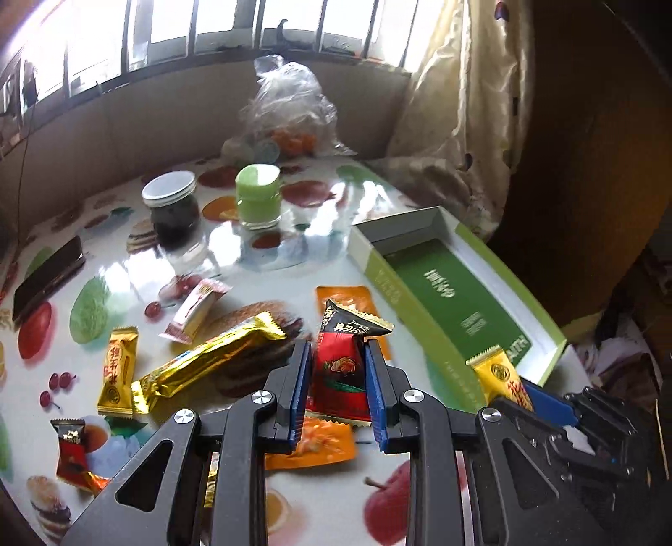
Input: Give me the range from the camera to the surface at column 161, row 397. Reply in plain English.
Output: From the lens, the surface at column 161, row 397 is about 5.6 inches away.
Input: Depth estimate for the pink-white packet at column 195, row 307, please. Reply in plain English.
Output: The range from the camera to the pink-white packet at column 195, row 307 is 7.6 inches.
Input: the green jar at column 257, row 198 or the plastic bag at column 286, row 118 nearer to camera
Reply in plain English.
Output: Of the two, the green jar at column 257, row 198 and the plastic bag at column 286, row 118, the one nearest the camera is the green jar.
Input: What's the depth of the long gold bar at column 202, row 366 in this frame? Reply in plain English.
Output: The distance from the camera to the long gold bar at column 202, row 366 is 6.5 inches.
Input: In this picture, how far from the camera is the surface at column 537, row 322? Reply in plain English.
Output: The depth of the surface at column 537, row 322 is 9.0 inches.
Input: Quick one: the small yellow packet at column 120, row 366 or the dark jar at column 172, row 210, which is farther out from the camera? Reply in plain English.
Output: Of the dark jar at column 172, row 210 and the small yellow packet at column 120, row 366, the one farther from the camera is the dark jar.
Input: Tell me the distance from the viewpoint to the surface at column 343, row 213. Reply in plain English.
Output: The z-distance from the camera to the surface at column 343, row 213 is 13.3 inches.
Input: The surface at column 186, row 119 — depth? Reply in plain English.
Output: Judging by eye, the surface at column 186, row 119 is 14.7 inches from the camera.
